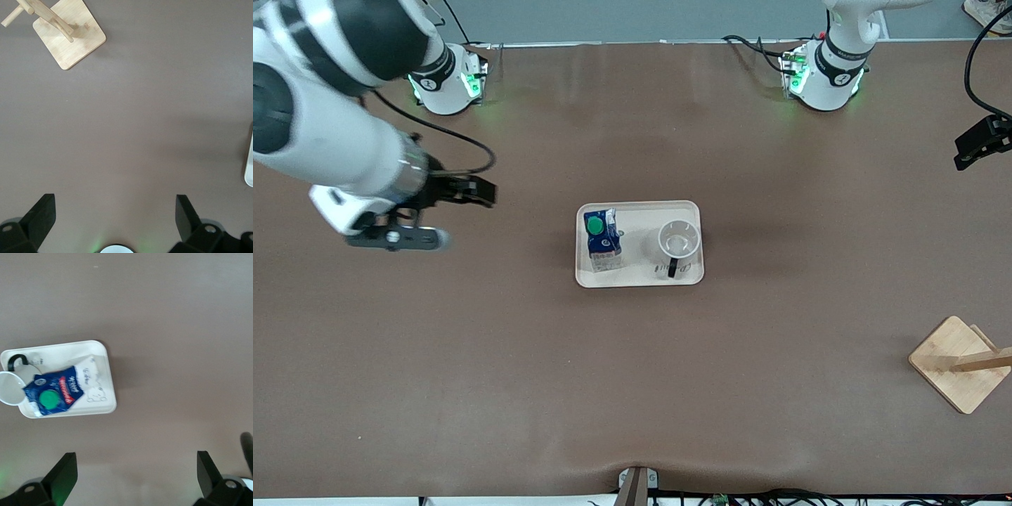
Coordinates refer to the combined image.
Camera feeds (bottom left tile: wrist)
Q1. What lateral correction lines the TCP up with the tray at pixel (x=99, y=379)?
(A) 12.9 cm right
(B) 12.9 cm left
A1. (B) 12.9 cm left

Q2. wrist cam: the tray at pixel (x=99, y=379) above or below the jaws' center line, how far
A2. 1.3 cm up.

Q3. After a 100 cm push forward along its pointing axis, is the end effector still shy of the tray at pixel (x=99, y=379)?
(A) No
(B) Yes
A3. (A) No

